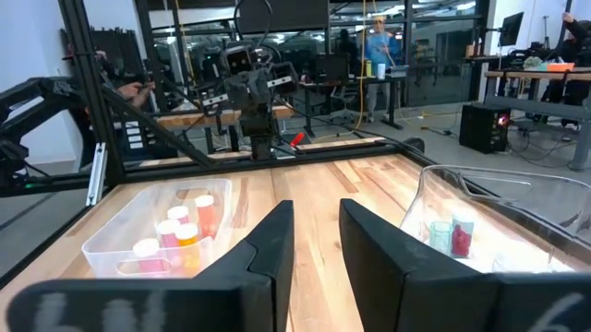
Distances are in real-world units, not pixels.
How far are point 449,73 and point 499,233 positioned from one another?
5.142 meters

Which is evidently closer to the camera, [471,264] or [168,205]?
[471,264]

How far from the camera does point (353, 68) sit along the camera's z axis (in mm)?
4547

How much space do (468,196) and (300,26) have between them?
446.5 cm

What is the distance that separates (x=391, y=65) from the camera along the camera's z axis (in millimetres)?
4316

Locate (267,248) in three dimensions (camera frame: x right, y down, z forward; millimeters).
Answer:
(-6, 19, 69)

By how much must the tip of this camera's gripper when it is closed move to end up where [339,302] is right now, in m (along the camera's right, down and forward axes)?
(0.038, 0.128, 0.209)

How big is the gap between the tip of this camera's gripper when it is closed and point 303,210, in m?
0.418

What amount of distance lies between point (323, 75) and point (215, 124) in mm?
2866

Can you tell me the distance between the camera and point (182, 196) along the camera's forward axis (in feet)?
1.754

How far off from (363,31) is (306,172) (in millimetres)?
4201

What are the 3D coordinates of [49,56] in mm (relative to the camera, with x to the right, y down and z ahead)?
(-2532, -1127, 3079)

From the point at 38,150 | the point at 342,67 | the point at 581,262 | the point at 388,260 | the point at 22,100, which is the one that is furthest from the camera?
the point at 342,67

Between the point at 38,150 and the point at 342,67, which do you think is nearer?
the point at 38,150

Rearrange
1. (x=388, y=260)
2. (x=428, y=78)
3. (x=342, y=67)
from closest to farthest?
(x=388, y=260)
(x=342, y=67)
(x=428, y=78)

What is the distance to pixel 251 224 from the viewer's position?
49.1 cm

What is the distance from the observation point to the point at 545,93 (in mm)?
3192

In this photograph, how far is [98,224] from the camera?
52.2cm

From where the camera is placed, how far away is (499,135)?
3.267m

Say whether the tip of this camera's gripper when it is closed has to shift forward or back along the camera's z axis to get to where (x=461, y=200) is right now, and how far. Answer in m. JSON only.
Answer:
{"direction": "forward", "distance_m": 0.279}

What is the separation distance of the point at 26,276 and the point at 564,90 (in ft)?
13.098

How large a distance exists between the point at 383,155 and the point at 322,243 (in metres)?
0.420

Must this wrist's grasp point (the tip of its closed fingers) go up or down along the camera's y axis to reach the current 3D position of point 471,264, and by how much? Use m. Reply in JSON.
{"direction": "down", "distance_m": 0.100}

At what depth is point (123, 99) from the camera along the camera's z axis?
0.674 m

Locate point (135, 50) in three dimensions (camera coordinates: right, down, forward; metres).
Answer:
(-1.838, -1.336, 3.456)

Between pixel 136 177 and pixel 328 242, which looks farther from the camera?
pixel 136 177

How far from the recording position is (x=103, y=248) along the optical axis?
0.338 metres
